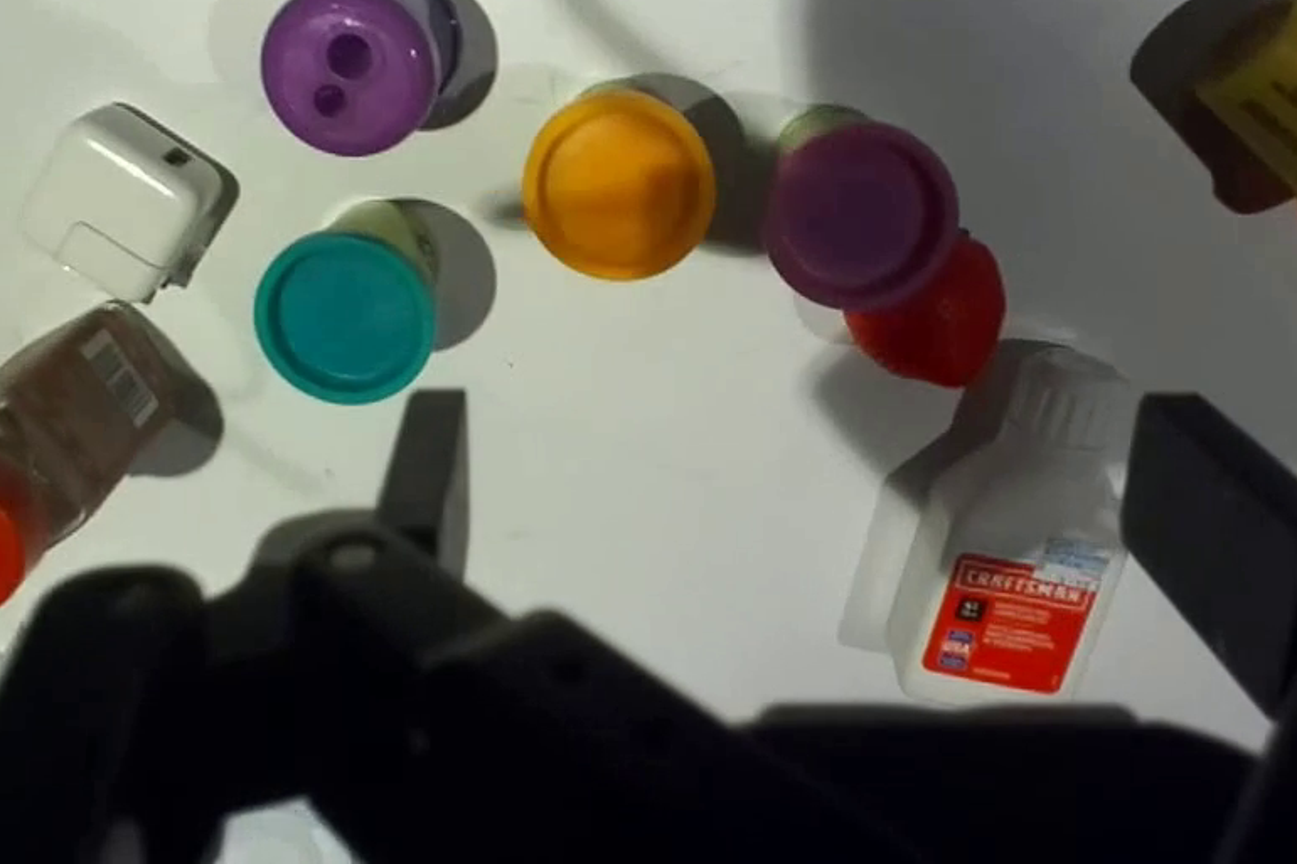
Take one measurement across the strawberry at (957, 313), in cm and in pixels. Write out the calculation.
Actual size ≈ 4.0 cm
Edge pixels: (883, 366), (1003, 282)
Size in pixels = √((1003 - 883)² + (366 - 282)²) = 146 px
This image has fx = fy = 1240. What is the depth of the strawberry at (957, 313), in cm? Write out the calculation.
Depth = focal length · actual size / size in pixels = 1240 · 4.0 / 146 = 34.0 cm
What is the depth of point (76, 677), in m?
0.097
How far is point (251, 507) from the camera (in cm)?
42.9
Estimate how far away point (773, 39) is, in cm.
36.3
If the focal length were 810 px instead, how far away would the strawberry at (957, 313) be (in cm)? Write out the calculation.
Depth = focal length · actual size / size in pixels = 810 · 4.0 / 146 = 22.2 cm
